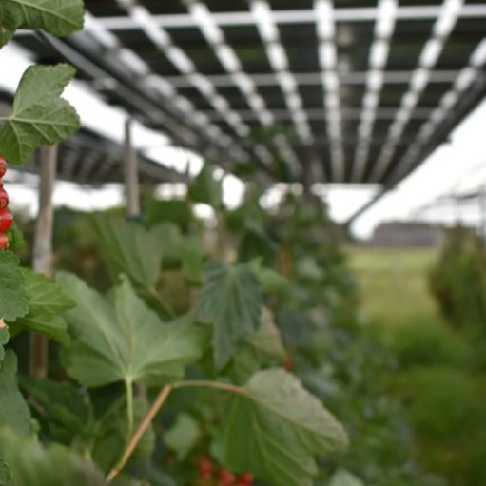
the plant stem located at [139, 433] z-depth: 92.7 cm
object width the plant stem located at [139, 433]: 0.5 cm
